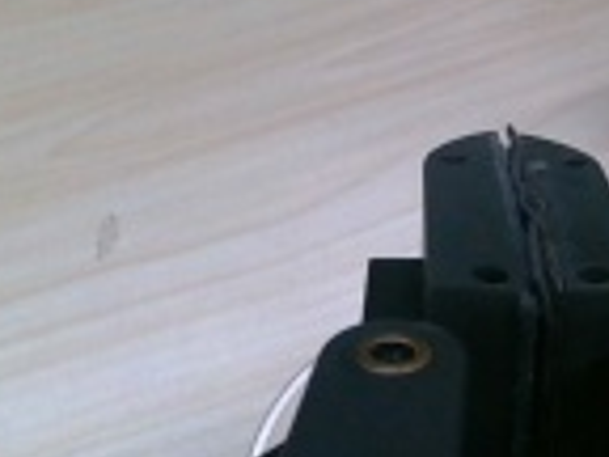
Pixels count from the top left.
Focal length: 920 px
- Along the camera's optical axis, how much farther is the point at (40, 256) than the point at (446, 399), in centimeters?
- 22.9cm
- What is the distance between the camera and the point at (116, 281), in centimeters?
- 29.1cm
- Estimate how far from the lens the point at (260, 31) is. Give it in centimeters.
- 35.0cm
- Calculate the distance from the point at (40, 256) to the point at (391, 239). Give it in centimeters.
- 10.9cm
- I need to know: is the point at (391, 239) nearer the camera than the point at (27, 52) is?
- Yes
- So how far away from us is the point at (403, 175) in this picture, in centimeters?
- 31.0cm
